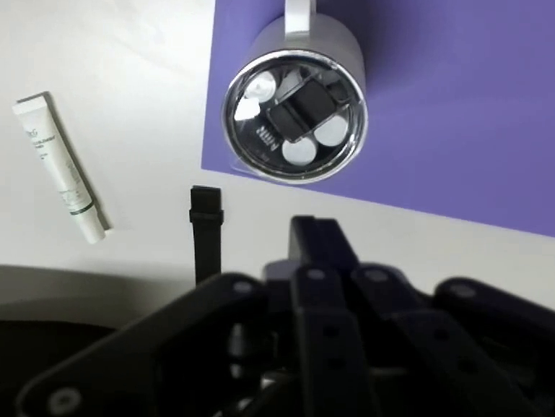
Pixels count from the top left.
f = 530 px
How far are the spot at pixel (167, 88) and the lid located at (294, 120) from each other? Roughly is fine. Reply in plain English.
I get 150 millimeters.

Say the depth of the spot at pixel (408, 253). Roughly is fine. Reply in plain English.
Around 474 millimeters.

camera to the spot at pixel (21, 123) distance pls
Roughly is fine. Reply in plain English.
Roughly 439 millimeters from the viewpoint.

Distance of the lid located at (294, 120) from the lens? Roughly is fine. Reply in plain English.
The depth is 312 millimeters.

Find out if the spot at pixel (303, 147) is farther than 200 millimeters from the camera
Yes.

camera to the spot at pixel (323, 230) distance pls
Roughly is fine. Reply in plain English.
That's 159 millimeters.

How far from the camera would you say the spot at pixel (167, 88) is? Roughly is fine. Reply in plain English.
It's 416 millimeters away.

